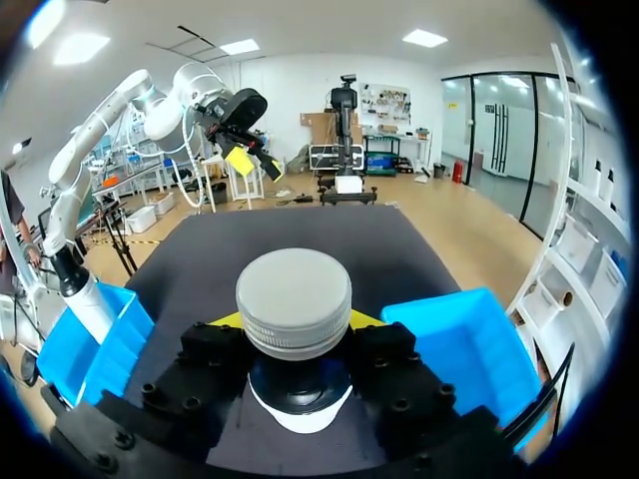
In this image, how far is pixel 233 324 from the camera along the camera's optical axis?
89 millimetres

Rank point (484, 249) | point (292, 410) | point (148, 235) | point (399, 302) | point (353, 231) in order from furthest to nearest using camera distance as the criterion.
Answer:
point (148, 235) → point (484, 249) → point (353, 231) → point (399, 302) → point (292, 410)

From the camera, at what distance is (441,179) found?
138.42 inches

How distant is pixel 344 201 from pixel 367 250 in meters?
2.085

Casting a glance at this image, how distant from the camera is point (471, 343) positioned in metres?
0.203

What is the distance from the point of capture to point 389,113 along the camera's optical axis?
3.612 m

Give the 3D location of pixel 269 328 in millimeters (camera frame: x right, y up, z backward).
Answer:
(-12, -30, -61)

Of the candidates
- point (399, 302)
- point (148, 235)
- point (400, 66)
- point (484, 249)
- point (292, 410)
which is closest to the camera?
point (292, 410)

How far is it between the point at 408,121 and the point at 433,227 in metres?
2.963

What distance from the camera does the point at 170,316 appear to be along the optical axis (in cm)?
27.8

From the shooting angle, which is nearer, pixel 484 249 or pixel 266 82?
pixel 484 249

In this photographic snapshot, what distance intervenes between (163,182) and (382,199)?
4143 millimetres

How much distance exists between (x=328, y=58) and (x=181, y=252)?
14.301 ft

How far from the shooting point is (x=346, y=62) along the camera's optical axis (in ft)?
10.046

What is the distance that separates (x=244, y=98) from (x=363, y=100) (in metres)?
4.214

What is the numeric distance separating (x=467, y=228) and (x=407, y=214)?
30.61 inches

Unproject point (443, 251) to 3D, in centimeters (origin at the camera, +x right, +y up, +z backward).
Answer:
(123.1, -16.6, -163.2)

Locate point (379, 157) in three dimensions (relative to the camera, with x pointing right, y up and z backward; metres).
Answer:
(1.363, 1.457, -3.674)

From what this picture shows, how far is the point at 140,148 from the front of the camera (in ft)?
11.036

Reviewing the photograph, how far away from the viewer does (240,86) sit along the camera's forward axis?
10.717 feet

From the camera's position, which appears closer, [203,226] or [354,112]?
[203,226]

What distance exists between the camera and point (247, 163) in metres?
0.273

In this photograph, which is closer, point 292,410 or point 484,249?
point 292,410
